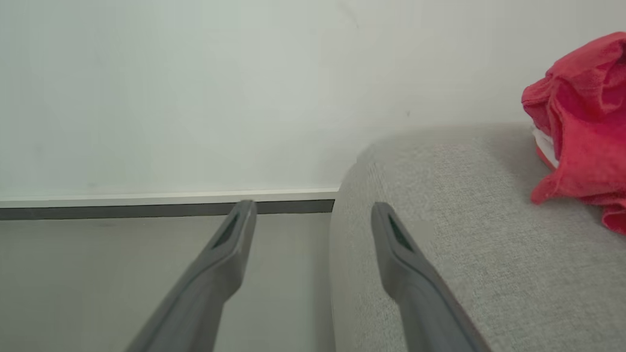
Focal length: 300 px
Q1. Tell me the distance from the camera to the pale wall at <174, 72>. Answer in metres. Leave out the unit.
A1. 0.525

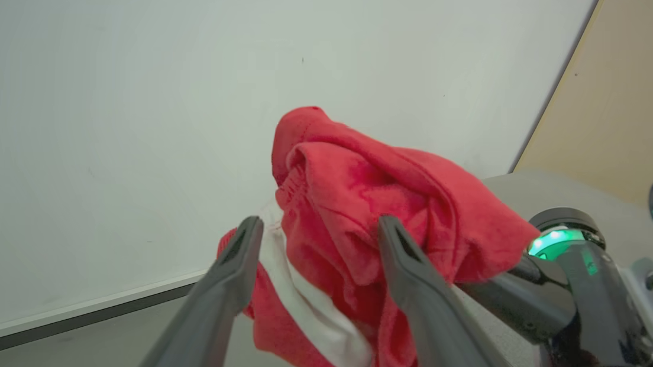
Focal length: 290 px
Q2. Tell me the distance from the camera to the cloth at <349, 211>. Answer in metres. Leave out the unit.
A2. 0.108

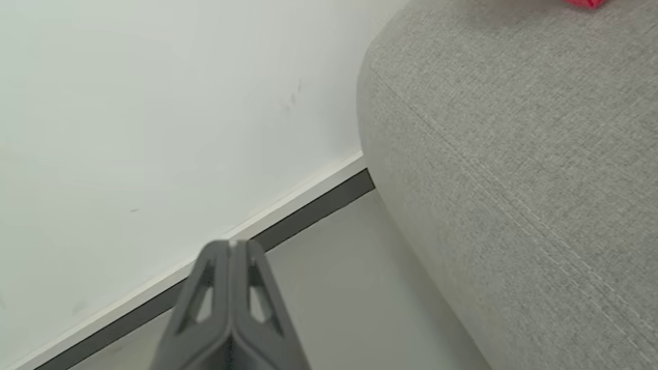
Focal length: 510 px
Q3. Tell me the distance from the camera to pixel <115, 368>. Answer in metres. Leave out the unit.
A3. 0.792

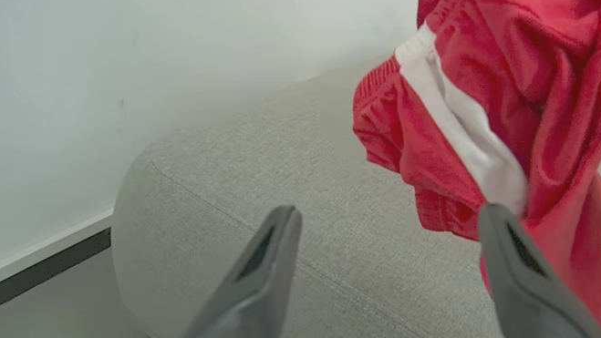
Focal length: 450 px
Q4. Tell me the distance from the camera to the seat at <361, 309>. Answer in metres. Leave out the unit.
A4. 0.372

